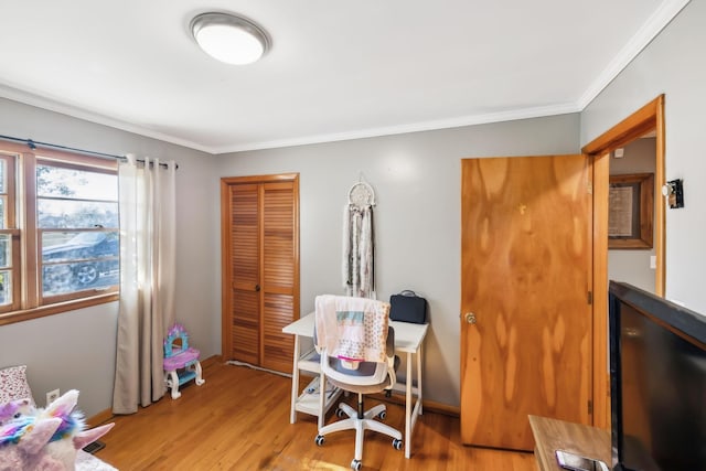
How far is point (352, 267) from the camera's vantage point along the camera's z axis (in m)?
2.66

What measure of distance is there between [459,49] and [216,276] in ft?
10.3

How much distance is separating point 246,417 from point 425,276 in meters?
1.86

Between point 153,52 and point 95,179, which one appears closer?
point 153,52

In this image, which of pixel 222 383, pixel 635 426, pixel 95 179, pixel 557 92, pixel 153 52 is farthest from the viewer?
pixel 222 383

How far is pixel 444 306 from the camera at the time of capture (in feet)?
7.93

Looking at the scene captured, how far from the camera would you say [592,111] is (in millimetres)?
1852

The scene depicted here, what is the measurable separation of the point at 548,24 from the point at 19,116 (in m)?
3.03

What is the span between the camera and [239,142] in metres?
3.05

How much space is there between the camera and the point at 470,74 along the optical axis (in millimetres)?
1646

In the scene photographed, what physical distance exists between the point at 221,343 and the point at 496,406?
9.27ft

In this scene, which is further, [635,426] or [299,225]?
[299,225]

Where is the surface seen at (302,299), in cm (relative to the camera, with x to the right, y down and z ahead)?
(-50, 64, 294)

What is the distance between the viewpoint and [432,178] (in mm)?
2426

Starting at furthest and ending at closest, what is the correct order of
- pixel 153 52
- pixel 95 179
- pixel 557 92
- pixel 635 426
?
pixel 95 179, pixel 557 92, pixel 153 52, pixel 635 426

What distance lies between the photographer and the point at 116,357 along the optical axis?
2400 mm

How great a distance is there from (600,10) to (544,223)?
46.0 inches

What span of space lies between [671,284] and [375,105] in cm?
180

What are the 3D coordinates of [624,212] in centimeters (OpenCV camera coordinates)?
(260, -22, 280)

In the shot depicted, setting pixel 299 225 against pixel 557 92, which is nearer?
pixel 557 92

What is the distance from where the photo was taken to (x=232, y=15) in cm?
116

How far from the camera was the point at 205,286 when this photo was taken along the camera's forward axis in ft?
10.7

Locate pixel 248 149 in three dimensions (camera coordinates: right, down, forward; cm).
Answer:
(-111, -92, 312)
